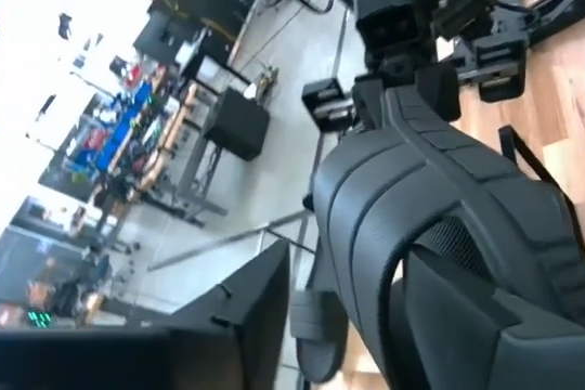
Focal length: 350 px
The strap at 374,244 lies at roughly 4 in from the camera.
